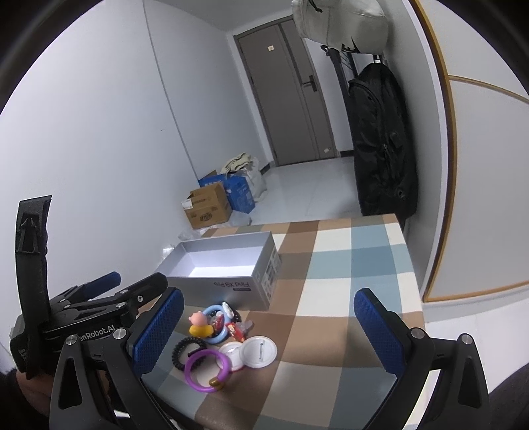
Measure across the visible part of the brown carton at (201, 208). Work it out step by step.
True size ≈ 28.5 cm
Endpoints: (186, 214), (227, 199)
Size in the image = √((227 − 186)² + (214 − 199)²) = 44 px
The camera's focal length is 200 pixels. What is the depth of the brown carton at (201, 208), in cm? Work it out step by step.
Distance from the camera = focal length × true size / size in the image = 200 × 28.5 / 44 = 129.5 cm
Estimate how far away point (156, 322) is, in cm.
7.2
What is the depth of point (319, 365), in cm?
16.4
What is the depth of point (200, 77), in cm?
140.2
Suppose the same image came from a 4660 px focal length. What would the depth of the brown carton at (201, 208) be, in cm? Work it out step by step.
Distance from the camera = focal length × true size / size in the image = 4660 × 28.5 / 44 = 3018.4 cm
